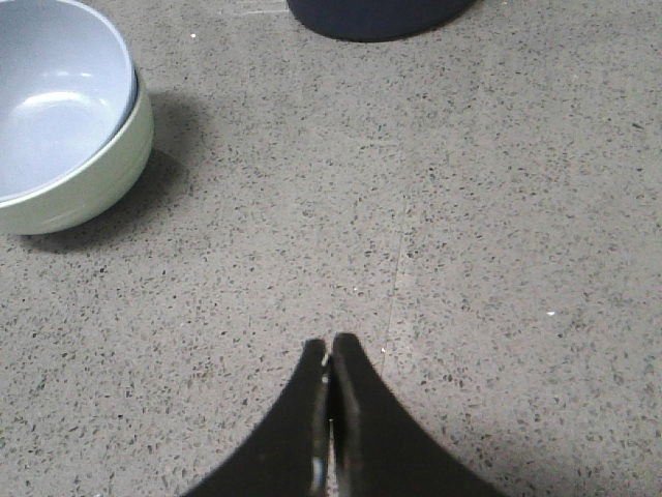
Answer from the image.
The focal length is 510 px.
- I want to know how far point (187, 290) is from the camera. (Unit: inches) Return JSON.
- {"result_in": 10.8}
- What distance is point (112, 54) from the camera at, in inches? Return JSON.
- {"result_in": 11.9}
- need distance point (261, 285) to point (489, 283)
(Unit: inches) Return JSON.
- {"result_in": 4.6}
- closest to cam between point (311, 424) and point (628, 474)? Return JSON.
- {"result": "point (311, 424)"}
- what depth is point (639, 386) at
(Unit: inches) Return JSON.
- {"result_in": 8.4}
